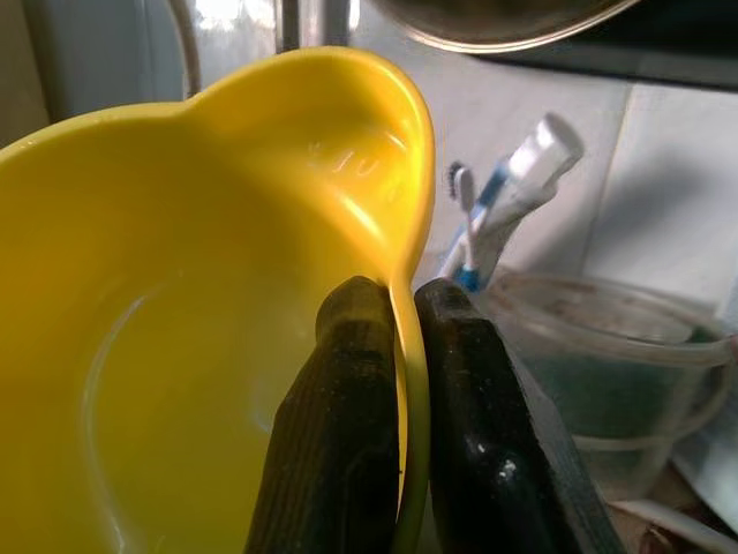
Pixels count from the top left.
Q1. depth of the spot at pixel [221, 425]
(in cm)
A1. 12.6 centimetres

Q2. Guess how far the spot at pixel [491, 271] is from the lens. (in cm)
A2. 28.9 centimetres

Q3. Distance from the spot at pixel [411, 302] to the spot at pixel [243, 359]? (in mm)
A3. 69 millimetres

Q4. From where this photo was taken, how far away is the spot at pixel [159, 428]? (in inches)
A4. 5.1 inches

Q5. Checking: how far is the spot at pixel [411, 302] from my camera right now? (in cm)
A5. 7.8 centimetres

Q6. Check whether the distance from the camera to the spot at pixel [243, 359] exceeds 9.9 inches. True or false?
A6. False

